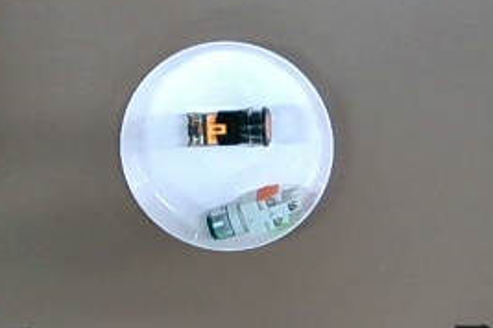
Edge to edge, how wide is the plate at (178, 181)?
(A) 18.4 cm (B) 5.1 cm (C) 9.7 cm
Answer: (A)
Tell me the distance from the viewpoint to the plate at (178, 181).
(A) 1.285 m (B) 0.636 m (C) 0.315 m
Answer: (B)
